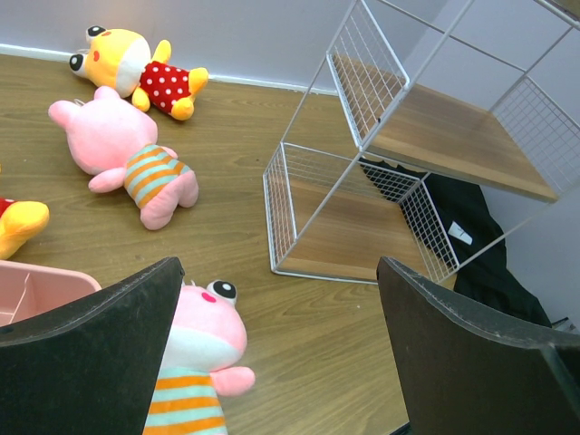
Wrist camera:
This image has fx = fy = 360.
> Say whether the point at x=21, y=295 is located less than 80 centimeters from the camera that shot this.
yes
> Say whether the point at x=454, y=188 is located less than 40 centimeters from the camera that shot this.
no
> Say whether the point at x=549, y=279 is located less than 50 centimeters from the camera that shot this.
no
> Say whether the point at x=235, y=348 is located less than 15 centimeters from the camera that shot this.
no
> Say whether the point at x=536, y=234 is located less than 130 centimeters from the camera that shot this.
yes
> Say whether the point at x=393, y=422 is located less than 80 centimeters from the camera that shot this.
yes
